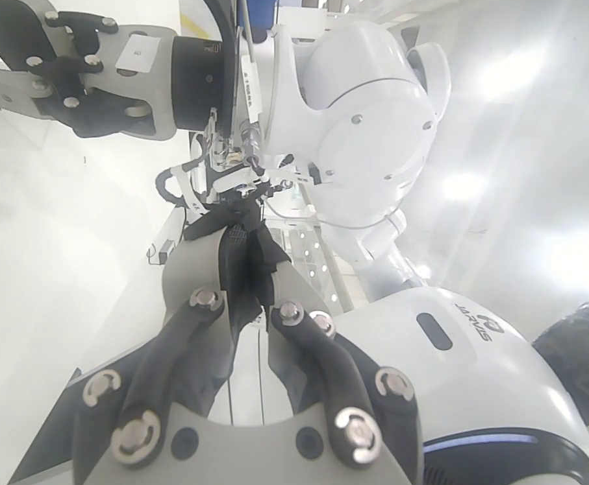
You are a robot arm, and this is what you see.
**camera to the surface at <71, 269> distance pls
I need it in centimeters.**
Looks like 29.0 cm.

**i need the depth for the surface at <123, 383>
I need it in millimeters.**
Maybe 69 mm.

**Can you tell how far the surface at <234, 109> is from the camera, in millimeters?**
The surface at <234, 109> sits about 175 mm away.

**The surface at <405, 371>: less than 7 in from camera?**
No

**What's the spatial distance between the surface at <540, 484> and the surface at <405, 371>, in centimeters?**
Roughly 16.1 cm in a straight line.

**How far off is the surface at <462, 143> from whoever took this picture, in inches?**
Roughly 196.5 in.

